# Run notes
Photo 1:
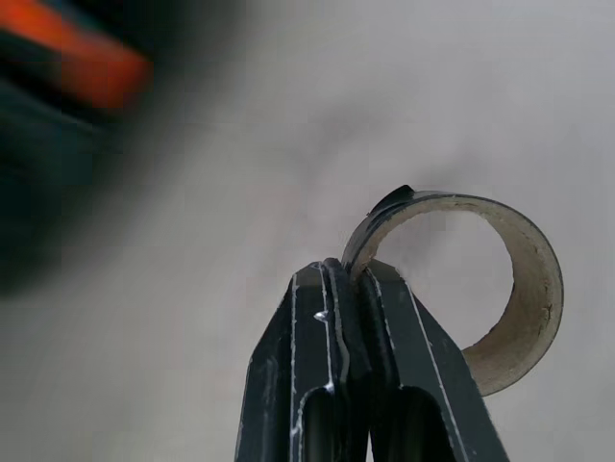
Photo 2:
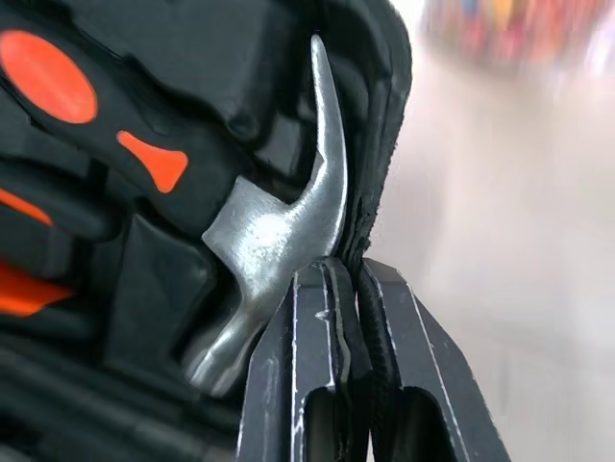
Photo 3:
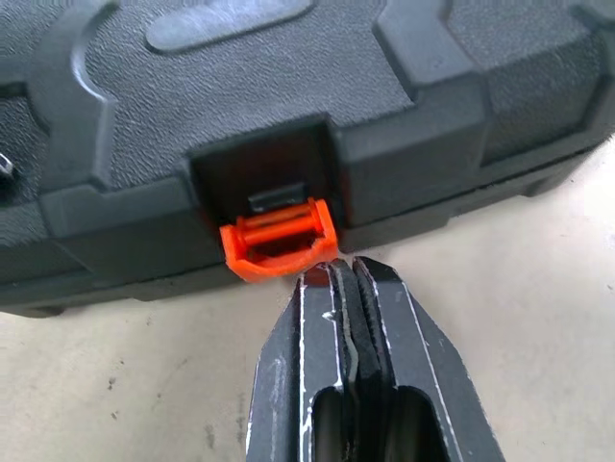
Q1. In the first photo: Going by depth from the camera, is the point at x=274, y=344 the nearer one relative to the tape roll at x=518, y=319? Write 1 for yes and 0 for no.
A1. 1

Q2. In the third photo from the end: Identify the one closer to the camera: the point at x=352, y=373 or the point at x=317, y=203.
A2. The point at x=352, y=373 is the nearer one.

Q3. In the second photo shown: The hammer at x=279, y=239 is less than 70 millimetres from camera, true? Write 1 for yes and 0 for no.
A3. 0

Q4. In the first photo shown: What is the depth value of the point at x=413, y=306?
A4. Around 71 millimetres.

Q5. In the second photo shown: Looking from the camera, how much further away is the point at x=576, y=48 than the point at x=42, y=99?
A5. The point at x=576, y=48 sits 125 millimetres further back.

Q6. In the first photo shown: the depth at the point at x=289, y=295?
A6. It's roughly 74 millimetres from the lens.

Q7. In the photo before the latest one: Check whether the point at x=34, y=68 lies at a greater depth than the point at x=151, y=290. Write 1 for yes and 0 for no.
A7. 0

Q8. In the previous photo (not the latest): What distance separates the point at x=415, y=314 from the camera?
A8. Close to 70 millimetres.

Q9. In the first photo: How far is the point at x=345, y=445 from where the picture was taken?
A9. That's 60 millimetres.

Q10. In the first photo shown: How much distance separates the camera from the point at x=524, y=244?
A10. Somewhere near 88 millimetres.

